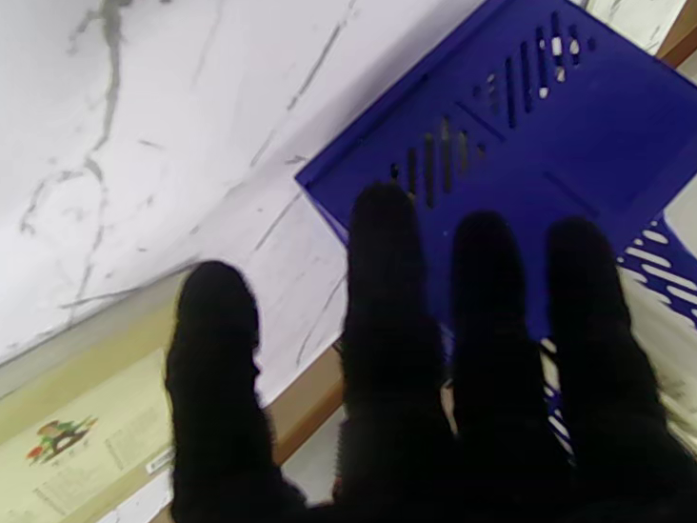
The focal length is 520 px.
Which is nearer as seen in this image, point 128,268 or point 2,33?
point 2,33

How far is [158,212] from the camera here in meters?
0.208

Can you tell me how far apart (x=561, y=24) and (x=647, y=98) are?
5.3cm

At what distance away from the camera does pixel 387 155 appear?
0.785ft

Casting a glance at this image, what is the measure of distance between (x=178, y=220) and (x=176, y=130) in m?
0.047

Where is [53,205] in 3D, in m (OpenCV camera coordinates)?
(-0.088, -0.017, 0.170)

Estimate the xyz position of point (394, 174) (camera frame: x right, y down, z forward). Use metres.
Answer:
(0.022, -0.040, 0.236)

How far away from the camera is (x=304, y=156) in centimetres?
25.5

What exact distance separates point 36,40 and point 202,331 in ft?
0.267

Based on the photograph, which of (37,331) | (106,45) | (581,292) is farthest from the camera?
(37,331)

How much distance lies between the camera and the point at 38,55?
0.436ft

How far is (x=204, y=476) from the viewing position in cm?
9.3

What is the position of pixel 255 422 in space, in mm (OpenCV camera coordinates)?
(-17, 30, 101)

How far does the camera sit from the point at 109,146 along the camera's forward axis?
168mm

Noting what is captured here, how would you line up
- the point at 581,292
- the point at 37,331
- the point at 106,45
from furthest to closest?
the point at 37,331 → the point at 106,45 → the point at 581,292

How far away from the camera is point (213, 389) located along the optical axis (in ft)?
0.330

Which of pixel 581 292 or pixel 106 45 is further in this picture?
pixel 106 45

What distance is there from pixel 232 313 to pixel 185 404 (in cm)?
2.0

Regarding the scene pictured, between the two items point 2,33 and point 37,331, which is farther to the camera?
point 37,331

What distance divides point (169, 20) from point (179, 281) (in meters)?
0.128

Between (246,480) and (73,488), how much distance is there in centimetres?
26.9

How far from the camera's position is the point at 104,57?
146 millimetres

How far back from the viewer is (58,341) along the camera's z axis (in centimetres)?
21.8
